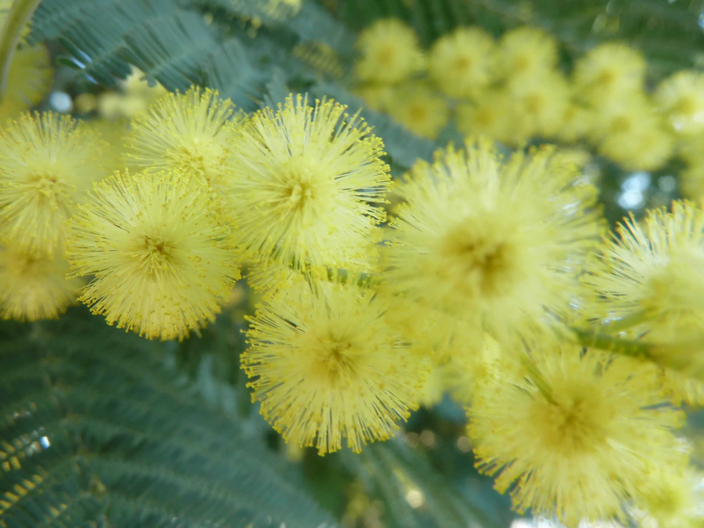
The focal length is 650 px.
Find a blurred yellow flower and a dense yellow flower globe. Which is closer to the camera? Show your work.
Blurred yellow flower: at (609, 72), depth ≈ 9.1 cm
Dense yellow flower globe: at (493, 237), depth ≈ 4.4 cm
Compare the depths: 4.4 < 9.1
Closer to the camera: dense yellow flower globe
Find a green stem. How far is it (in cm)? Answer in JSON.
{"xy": [613, 343], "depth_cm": 4.7}
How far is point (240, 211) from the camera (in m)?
0.049
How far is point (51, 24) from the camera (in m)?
0.057
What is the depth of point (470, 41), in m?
0.090
